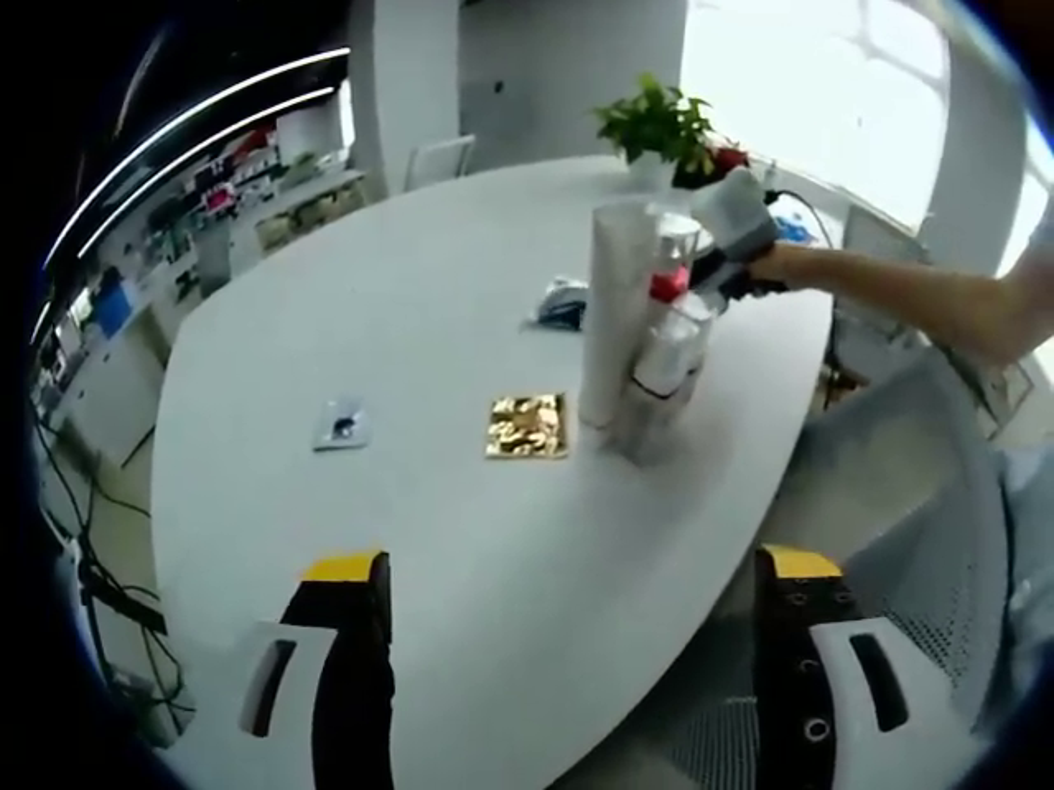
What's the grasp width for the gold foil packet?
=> about 6.5 centimeters
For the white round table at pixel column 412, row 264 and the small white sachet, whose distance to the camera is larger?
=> the white round table
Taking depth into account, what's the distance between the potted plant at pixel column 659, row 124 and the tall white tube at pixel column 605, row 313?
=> about 91.9 centimeters
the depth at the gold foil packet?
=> about 28.5 centimeters
